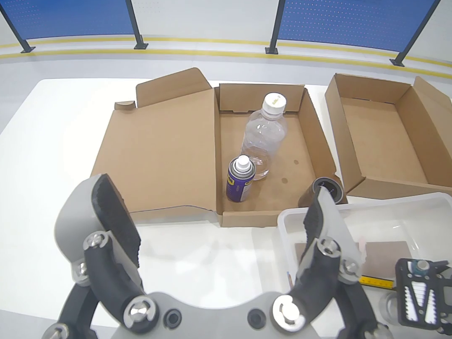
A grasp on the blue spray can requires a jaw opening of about 4.1 cm.
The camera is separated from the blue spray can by 31.6 cm.
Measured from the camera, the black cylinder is 33.6 cm away.
